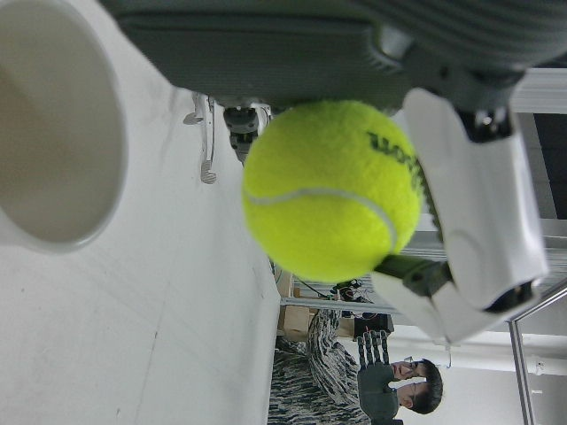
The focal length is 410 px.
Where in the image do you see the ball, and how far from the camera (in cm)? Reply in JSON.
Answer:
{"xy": [328, 189], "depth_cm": 10.6}

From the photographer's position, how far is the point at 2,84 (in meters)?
0.180

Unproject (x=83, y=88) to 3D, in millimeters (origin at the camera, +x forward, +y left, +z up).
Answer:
(183, 90, 55)

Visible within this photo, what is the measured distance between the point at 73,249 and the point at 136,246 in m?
0.257

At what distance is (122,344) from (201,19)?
379 millimetres

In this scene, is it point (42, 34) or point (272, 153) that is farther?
point (42, 34)

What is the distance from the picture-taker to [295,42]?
0.263 ft

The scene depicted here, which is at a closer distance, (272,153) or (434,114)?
(434,114)

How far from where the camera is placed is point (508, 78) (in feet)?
0.223

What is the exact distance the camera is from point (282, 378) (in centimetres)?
165.0

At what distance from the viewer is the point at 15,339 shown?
0.835 feet

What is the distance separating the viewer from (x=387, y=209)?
0.361ft

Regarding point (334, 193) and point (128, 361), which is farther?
point (128, 361)

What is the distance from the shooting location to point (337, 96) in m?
0.102

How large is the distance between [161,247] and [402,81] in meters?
0.418

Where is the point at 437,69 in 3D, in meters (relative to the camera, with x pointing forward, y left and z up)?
(0.073, -0.027, 0.025)

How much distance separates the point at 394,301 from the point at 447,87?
2.71 inches

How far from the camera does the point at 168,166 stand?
0.478 m
